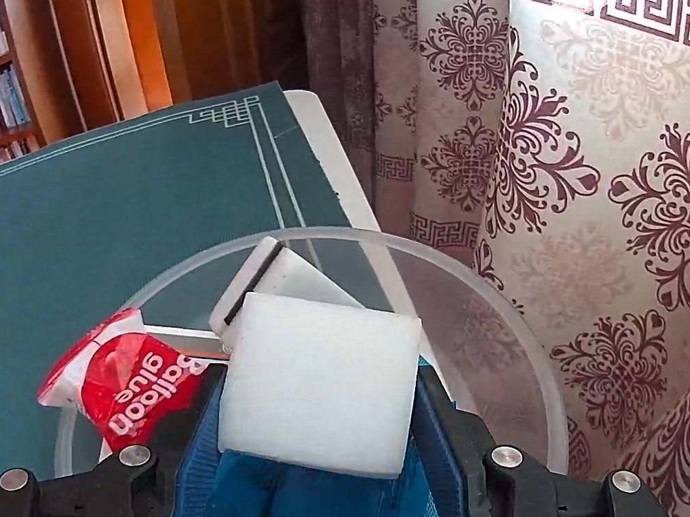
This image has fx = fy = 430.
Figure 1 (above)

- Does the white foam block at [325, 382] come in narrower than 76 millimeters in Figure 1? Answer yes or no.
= yes
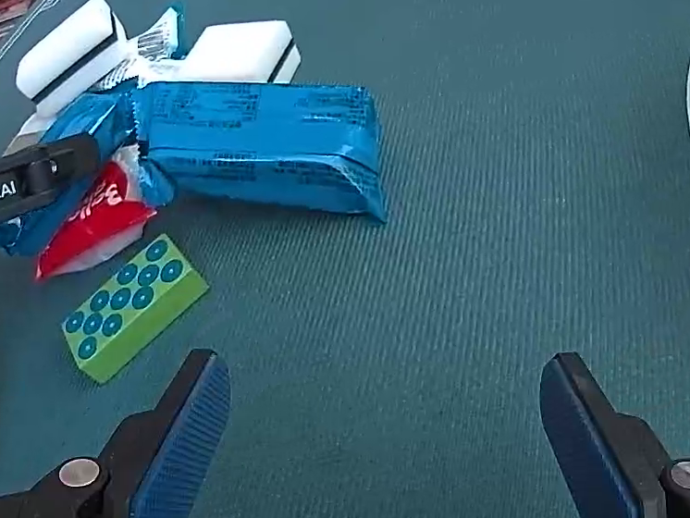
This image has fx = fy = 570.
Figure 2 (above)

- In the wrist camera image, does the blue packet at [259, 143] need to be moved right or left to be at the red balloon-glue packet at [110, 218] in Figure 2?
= left
